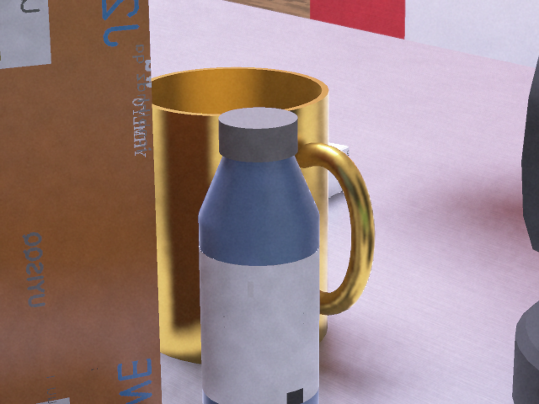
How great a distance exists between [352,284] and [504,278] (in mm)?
144

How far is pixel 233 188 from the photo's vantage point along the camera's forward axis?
0.57m

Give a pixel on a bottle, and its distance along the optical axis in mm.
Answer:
(259, 267), 568 mm

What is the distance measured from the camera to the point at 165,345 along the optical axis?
0.67 m

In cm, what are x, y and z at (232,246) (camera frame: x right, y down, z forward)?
(-1.4, 1.7, 56.7)

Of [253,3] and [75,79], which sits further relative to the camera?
[253,3]

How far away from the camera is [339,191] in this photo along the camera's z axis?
886 millimetres

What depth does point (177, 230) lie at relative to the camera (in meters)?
0.65

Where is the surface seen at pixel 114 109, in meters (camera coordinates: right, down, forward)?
(-0.058, -0.034, 0.563)

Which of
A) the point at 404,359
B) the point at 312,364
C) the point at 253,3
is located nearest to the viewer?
the point at 312,364

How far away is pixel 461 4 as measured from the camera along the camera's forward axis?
2.12m

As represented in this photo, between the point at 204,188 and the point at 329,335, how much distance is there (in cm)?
10.3

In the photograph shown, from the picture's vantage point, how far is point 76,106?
0.56 meters

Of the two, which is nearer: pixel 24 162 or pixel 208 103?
pixel 24 162

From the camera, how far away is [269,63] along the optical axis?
119.5 cm

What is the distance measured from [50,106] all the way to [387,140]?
18.29 inches

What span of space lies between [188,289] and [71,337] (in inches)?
3.27

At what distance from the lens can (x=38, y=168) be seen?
558mm
